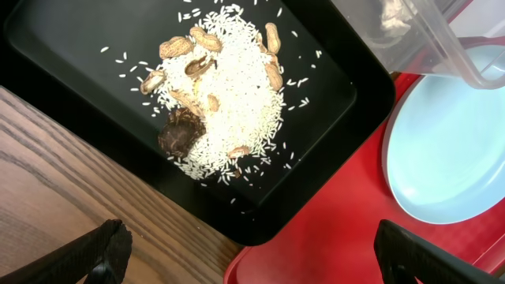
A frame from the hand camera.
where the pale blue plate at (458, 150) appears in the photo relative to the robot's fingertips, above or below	above
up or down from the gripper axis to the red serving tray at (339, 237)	down
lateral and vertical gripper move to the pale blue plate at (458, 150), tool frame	9 inches to the right and 2 inches down
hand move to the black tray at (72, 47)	5 inches to the left, 2 inches up and 5 inches forward
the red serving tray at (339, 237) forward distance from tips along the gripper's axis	5 inches
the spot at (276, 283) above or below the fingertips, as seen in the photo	below
